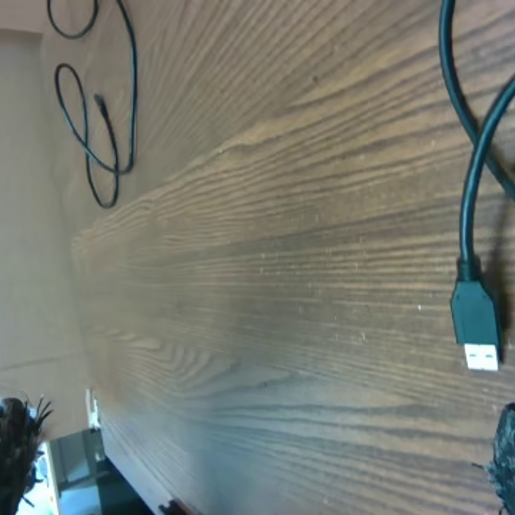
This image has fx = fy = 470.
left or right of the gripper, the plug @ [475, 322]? Right
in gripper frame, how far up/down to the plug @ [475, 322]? Down 23 millimeters
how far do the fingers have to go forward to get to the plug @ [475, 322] About 75 millimeters
